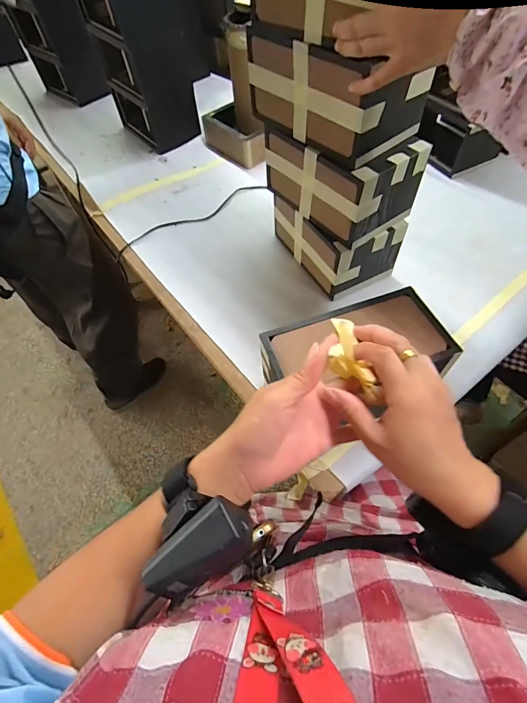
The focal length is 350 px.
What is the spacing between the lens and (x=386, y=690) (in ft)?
0.55

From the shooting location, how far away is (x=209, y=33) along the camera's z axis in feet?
3.51

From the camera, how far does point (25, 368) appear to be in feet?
4.69

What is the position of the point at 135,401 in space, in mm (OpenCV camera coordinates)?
(-462, 180, 1275)

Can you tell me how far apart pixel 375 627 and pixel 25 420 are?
1.48 meters

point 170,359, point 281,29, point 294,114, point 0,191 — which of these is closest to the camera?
point 281,29

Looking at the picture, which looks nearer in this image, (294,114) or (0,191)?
(294,114)

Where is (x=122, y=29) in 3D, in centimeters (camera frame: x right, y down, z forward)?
(-28.2, -64.6, 70.8)

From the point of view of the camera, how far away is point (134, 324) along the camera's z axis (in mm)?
1080

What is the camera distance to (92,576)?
0.805 ft

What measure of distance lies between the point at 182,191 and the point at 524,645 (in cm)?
88.4

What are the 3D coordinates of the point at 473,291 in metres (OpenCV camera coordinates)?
(0.367, -0.105, 0.617)

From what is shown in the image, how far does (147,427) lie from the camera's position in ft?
4.11

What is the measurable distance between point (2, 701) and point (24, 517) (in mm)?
1208

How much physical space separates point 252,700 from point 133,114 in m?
1.17

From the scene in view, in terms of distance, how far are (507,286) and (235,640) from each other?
648 mm

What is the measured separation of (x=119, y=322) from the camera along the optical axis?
1022mm

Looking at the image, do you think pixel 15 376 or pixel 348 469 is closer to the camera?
pixel 348 469

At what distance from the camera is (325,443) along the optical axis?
292 millimetres

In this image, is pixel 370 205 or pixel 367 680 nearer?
pixel 367 680

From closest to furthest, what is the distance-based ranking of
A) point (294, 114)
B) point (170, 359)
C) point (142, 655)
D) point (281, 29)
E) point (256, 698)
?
point (256, 698), point (142, 655), point (281, 29), point (294, 114), point (170, 359)

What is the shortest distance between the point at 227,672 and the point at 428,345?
1.203ft

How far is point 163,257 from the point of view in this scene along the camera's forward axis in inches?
27.89
